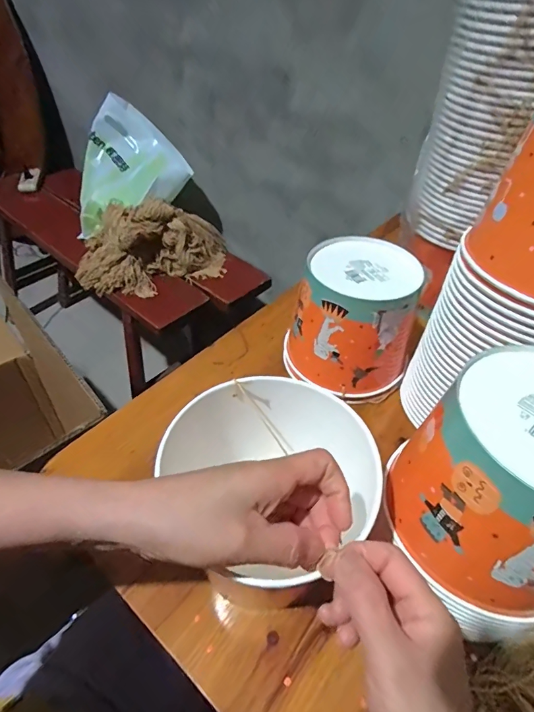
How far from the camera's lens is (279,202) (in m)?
1.095

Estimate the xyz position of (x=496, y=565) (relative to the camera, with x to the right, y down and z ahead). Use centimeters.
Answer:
(14.9, 13.5, 26.3)

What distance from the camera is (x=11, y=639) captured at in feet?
1.842

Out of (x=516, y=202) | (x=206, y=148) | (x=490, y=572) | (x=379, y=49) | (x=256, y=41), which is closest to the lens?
(x=490, y=572)

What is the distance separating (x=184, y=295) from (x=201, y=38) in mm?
572

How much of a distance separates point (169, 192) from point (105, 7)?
2.420ft

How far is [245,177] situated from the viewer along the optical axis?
109.2cm

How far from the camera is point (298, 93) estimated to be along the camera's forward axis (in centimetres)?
91.3

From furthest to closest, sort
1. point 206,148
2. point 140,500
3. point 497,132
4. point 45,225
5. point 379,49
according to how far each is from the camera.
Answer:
1. point 45,225
2. point 206,148
3. point 379,49
4. point 497,132
5. point 140,500

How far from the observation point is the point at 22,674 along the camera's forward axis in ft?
1.435

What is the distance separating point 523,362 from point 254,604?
293 mm

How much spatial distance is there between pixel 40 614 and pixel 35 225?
1.465 meters

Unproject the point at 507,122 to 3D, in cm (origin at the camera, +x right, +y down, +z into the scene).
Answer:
(24.3, -23.6, 41.2)

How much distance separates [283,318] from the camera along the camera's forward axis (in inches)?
23.17

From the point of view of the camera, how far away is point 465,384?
0.917ft

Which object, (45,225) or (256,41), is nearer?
(256,41)

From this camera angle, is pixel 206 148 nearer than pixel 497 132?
No

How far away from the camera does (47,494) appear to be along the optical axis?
0.784ft

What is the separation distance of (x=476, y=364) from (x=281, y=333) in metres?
0.318

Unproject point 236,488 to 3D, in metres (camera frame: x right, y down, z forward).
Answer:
(-0.017, 0.073, 0.222)

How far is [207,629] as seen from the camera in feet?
1.112

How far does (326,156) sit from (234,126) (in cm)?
24.9

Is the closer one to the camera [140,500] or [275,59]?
[140,500]
